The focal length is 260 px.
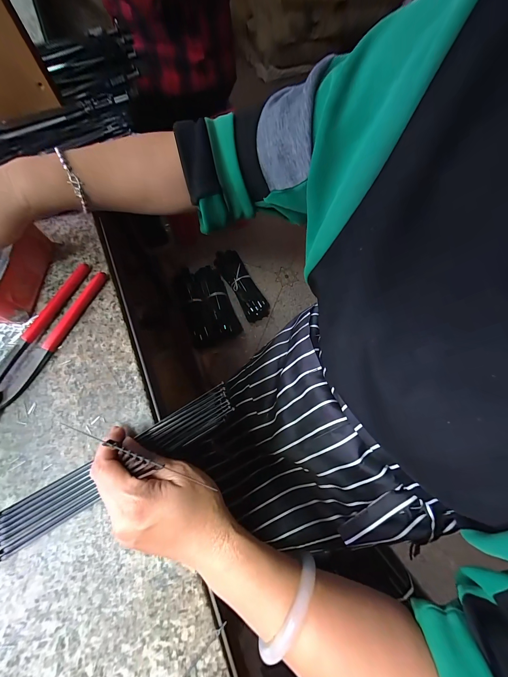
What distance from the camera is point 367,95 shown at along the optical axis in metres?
0.190

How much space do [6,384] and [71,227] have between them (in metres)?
0.210

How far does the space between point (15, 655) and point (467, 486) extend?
369mm

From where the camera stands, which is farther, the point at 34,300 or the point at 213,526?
the point at 34,300

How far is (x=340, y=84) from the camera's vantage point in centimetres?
20.0

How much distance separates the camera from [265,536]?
0.407m

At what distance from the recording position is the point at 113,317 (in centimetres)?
30.7

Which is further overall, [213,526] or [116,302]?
[116,302]

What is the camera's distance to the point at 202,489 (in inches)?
8.24

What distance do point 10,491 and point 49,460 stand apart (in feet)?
0.129

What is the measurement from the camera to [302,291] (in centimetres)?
119.3

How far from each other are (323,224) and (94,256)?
11.07 inches

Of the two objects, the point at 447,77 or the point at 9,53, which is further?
the point at 9,53

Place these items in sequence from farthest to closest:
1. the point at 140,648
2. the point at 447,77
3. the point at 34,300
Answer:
1. the point at 34,300
2. the point at 140,648
3. the point at 447,77

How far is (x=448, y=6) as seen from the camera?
0.155 metres

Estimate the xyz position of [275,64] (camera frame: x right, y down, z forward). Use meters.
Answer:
(0.120, -1.506, 1.446)

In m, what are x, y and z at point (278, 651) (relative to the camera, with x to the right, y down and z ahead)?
(0.016, 0.208, 0.175)

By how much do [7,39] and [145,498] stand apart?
1.788 ft

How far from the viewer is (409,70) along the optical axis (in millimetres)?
170

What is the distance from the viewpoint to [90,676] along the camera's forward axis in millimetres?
206

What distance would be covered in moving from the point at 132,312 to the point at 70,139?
64.7cm

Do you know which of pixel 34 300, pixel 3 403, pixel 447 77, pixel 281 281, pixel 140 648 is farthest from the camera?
pixel 281 281

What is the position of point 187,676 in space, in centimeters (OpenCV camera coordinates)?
(-5.3, 26.5, 20.7)
